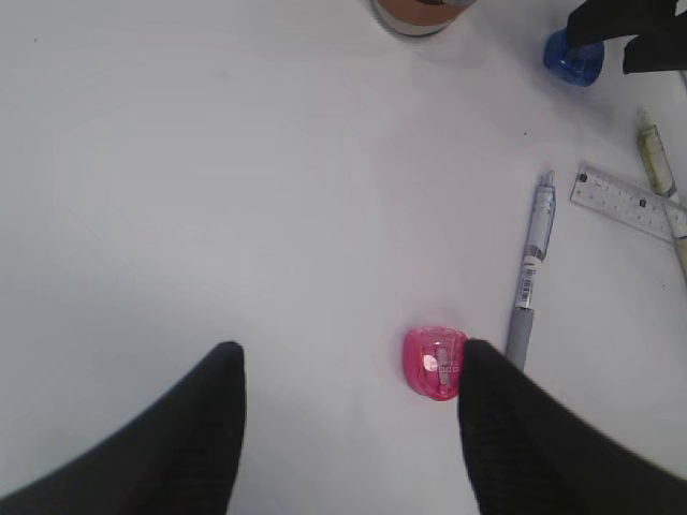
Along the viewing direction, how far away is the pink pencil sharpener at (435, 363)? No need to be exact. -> about 12 in
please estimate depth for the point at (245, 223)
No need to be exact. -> about 11 in
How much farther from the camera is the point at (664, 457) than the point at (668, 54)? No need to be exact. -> about 3 in
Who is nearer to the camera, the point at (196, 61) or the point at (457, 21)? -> the point at (196, 61)
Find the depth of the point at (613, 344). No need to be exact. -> about 14 in
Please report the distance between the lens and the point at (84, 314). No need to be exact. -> about 10 in
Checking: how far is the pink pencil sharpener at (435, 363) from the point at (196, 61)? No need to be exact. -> about 8 in
